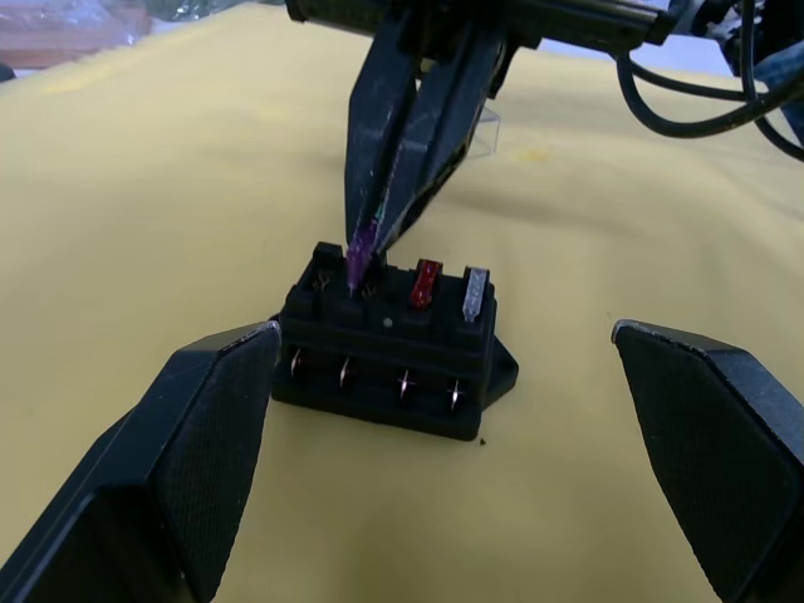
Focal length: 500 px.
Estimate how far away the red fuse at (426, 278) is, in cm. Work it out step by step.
True size: about 1.5 cm
Edge pixels: (419, 309), (431, 261)
Size in the image = sqrt((431 - 419)^2 + (309 - 261)^2) = 49 px
Depth = focal length * true size / size in the image = 500 * 1.5 / 49 = 15.3 cm
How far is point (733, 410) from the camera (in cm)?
6.7
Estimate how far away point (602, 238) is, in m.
0.232
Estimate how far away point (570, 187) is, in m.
0.266
